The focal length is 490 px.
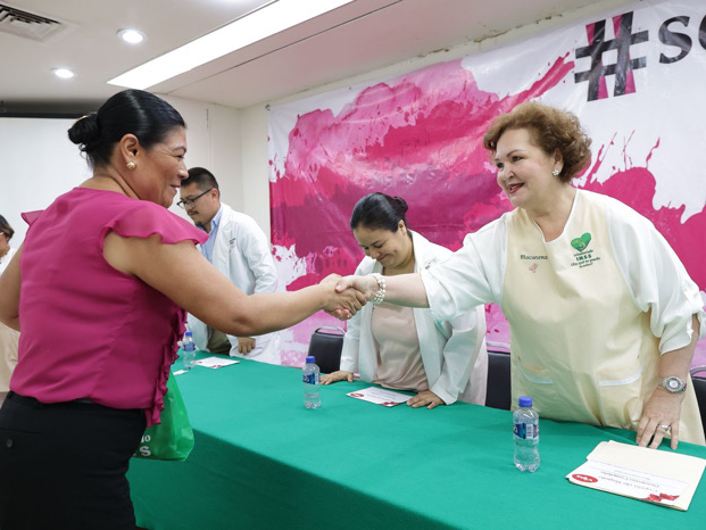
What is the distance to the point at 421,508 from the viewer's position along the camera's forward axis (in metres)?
1.04

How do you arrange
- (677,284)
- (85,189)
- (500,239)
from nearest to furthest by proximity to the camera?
1. (85,189)
2. (677,284)
3. (500,239)

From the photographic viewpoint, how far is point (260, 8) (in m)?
2.80

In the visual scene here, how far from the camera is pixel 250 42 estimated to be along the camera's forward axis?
10.7ft

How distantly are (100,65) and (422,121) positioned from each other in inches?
92.0

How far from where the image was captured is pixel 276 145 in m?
4.56

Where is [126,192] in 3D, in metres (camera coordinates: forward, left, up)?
(1.11, 0.51, 0.16)

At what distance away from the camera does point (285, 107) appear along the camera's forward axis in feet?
14.6

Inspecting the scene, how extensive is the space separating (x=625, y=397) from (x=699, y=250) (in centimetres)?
147

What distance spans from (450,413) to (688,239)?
1688mm

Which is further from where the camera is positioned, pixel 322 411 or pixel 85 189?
pixel 322 411

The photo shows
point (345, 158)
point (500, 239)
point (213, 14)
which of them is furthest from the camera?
point (345, 158)

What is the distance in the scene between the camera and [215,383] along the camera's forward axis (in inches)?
87.1

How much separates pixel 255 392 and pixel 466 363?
2.84 feet

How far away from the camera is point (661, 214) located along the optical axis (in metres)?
2.53

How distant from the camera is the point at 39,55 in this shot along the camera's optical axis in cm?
332

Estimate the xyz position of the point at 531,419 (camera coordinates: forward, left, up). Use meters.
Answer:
(1.23, -0.45, -0.38)

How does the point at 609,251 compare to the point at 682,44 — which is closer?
the point at 609,251

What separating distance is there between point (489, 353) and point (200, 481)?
138cm

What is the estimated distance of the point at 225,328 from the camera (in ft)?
3.46

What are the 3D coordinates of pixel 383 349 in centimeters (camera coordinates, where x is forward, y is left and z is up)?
(220, -14, -38)

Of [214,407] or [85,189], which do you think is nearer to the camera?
[85,189]

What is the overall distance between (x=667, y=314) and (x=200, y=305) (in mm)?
1237
